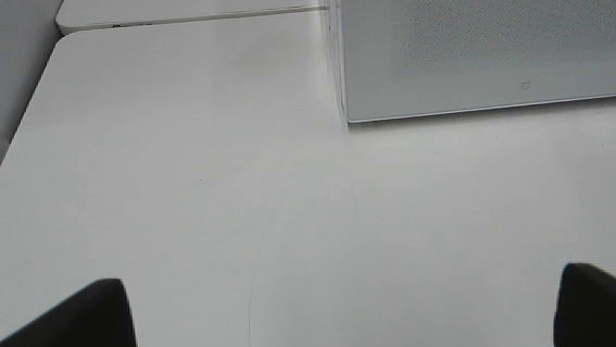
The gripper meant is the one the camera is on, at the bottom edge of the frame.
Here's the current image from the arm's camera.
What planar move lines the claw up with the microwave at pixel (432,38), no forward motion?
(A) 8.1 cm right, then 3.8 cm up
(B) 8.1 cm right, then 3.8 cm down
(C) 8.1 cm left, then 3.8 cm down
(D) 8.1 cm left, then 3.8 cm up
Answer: (A)
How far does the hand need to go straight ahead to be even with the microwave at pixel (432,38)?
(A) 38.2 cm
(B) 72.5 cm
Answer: (A)
